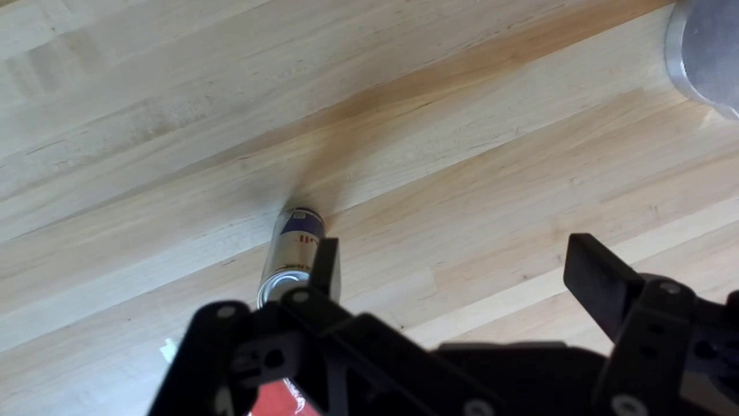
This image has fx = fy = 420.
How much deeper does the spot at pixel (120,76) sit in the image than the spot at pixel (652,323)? 27.1 centimetres
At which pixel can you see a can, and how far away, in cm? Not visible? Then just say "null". (297,240), 35.0 centimetres
